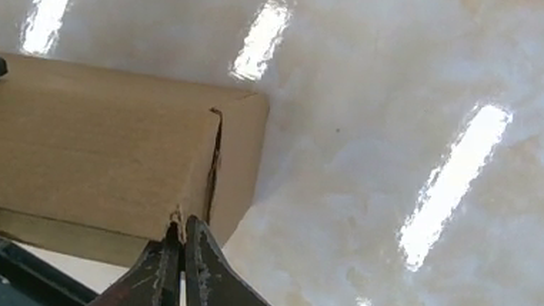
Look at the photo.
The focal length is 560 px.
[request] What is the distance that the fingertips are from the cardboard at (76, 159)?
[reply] Estimated at 1.3 inches.
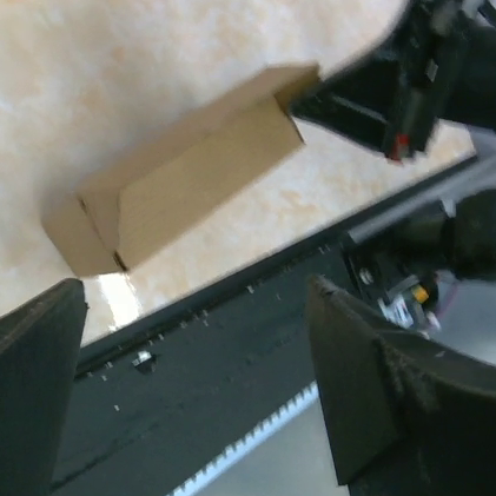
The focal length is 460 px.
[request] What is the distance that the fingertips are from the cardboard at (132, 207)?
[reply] Estimated at 5.1 inches.
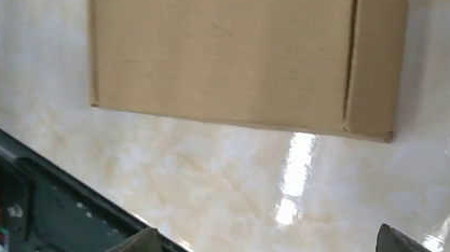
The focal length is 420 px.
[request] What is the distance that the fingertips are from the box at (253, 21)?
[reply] Estimated at 3.9 inches.
